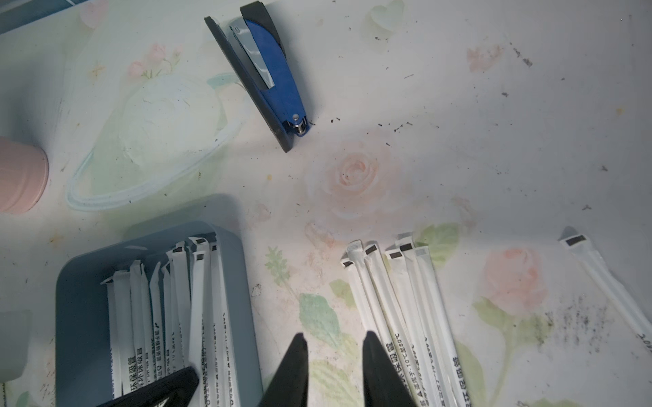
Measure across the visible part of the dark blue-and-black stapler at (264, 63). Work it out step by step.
Real size ≈ 13.8 cm
Endpoints: (237, 18), (305, 132)
Size in the image = √((305 − 237)² + (132 − 18)²) = 133 px
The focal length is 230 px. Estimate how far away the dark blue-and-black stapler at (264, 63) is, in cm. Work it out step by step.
Distance = focal length × real size ÷ size in the image = 230 × 13.8 ÷ 133 = 23.9 cm
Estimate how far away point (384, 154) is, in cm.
21.8
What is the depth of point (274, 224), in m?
0.231
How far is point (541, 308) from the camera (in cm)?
17.4
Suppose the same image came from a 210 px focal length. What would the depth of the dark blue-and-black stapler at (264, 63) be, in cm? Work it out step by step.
Distance = focal length × real size ÷ size in the image = 210 × 13.8 ÷ 133 = 21.8 cm
